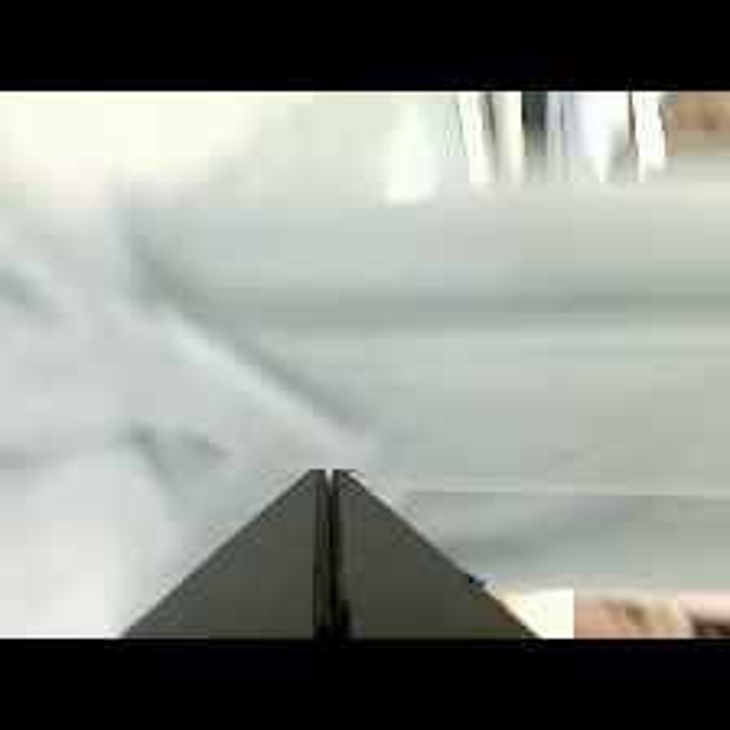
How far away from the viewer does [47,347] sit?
28.6cm

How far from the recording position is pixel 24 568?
280mm
